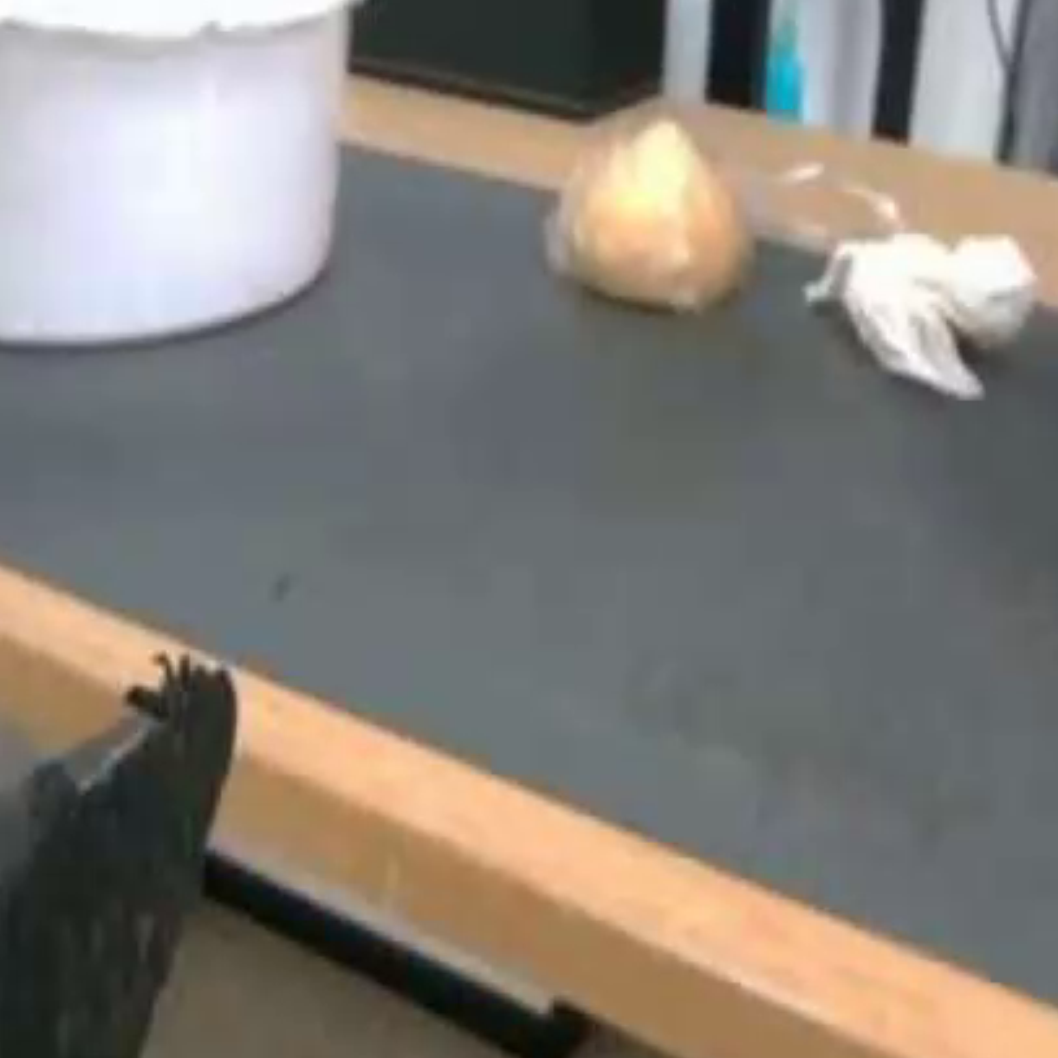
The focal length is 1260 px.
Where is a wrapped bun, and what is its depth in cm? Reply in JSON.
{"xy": [651, 217], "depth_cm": 53.7}
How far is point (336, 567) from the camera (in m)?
0.376
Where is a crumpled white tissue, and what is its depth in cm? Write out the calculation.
Location: (931, 295)
Endpoints: (849, 242), (1004, 339)
Size in pixels = √((1004 − 849)² + (339 − 242)²) = 183 px
True size ≈ 7.2 cm
Depth = focal length × true size / size in pixels = 1260 × 7.2 / 183 = 49.6 cm
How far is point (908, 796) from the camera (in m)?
0.316
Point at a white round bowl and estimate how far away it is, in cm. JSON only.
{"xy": [61, 115], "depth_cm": 42.7}
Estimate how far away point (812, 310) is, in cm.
56.8
